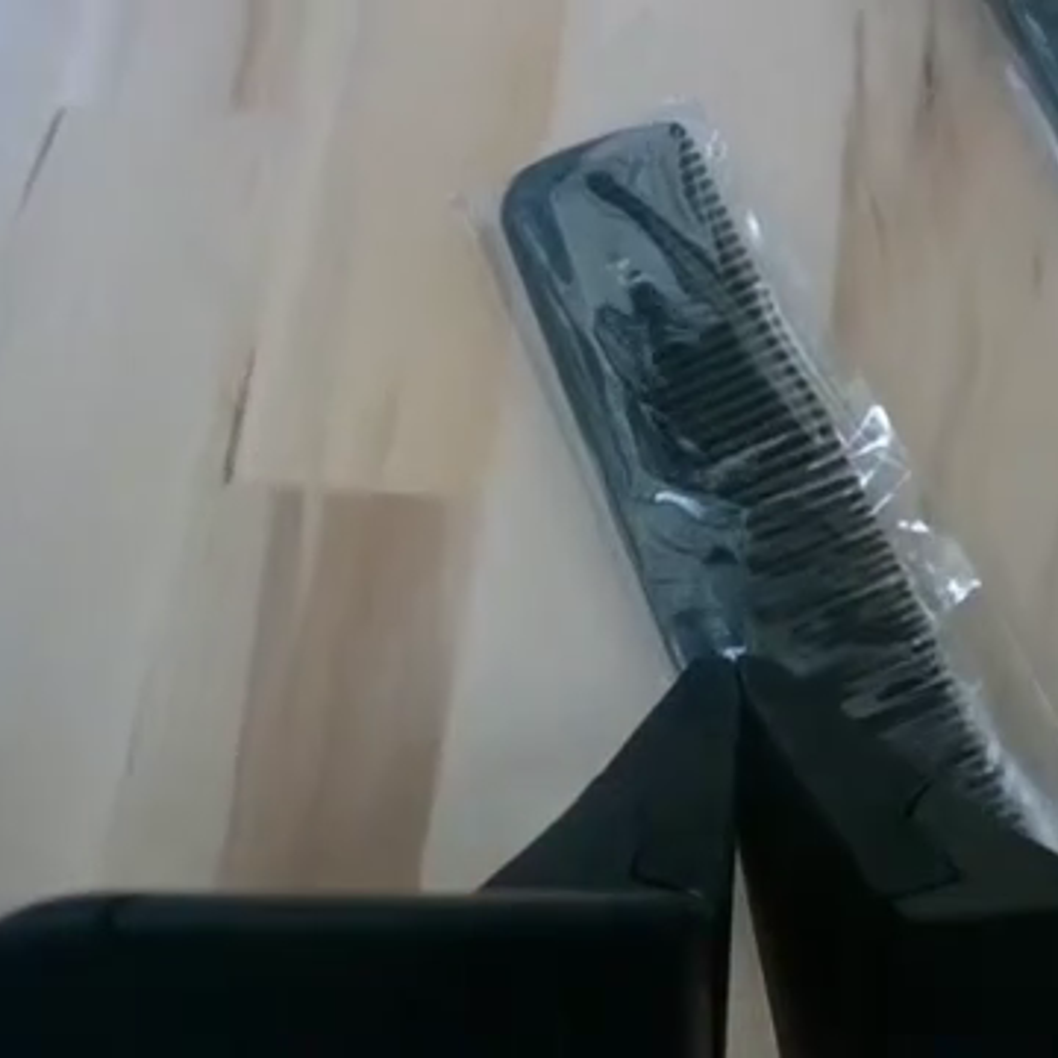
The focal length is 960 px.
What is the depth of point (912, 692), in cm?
10.8
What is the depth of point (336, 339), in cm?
13.1
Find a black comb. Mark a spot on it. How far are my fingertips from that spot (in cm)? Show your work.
Where the fingertips would meet: pixel (746, 704), depth ≈ 11.0 cm
Black comb: pixel (759, 545), depth ≈ 11.4 cm
Forward = object depth - fingertip depth = 11.4 - 11.0 = 0.4 cm
Right of the fingertips ≈ 0.2 cm
Down from the fingertips ≈ -1.8 cm
Straight-line distance = √(forward² + right² + down²) = √(0.4² + 0.2² + (-1.8)²) = 1.9 cm
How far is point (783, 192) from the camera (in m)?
0.13
